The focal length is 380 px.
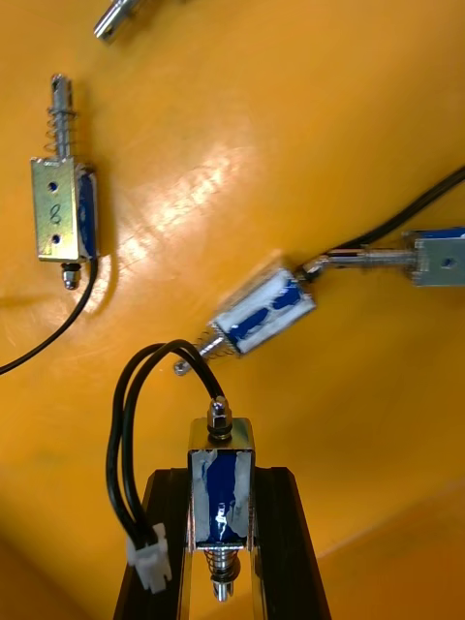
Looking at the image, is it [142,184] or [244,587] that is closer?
[142,184]

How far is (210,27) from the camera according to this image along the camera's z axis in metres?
0.11

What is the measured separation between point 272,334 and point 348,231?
39 millimetres

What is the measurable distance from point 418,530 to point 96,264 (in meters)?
0.14

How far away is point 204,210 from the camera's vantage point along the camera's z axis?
0.12m

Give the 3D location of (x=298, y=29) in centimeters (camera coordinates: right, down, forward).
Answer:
(2.1, -7.4, 10.3)

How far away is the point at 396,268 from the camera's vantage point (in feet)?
0.38

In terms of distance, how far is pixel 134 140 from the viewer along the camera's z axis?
0.12 meters

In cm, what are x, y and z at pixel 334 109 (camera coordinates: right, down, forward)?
(3.1, -5.4, 10.7)

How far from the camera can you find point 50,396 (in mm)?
146

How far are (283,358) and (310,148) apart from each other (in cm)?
6.7

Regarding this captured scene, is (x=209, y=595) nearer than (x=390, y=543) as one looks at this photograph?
No

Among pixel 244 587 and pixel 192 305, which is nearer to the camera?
pixel 192 305

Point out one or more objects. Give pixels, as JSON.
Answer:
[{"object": "looped black cable", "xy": [126, 435]}]

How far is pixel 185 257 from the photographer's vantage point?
12.4 centimetres

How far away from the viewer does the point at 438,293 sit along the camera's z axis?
0.381 ft

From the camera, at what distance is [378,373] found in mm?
126

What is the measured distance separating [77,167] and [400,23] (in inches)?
3.78
